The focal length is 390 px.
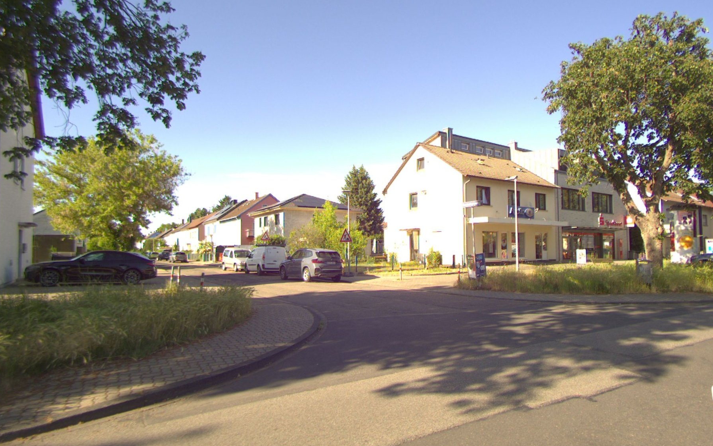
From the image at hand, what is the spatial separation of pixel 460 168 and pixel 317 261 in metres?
13.8

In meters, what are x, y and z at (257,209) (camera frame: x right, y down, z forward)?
(-11.98, -1.59, 46.94)

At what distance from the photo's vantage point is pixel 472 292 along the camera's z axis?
42.6ft

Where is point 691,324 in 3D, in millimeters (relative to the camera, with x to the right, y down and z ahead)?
(6306, 1837, 7370)

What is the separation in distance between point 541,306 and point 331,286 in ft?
24.3

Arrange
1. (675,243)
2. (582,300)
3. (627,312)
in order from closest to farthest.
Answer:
(627,312) < (582,300) < (675,243)

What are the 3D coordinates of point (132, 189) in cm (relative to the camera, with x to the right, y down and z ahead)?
(-1856, -270, 3223)

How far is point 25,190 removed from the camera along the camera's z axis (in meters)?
19.3

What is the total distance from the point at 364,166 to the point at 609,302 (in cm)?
5665

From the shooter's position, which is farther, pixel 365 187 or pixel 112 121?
pixel 365 187

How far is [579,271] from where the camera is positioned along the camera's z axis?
13948 millimetres

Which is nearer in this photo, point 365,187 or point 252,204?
point 252,204

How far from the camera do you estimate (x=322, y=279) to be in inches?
706

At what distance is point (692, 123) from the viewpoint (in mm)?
14535

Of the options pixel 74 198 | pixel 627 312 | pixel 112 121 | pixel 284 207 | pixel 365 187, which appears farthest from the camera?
pixel 365 187

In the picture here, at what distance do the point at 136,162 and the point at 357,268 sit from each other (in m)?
22.5

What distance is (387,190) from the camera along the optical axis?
1323 inches

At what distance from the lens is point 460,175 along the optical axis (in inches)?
1059

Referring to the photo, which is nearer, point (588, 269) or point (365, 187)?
point (588, 269)

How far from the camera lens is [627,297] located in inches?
440

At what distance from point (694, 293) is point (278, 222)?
3639 centimetres

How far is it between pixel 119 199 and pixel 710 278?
120ft

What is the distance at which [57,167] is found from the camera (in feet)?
107
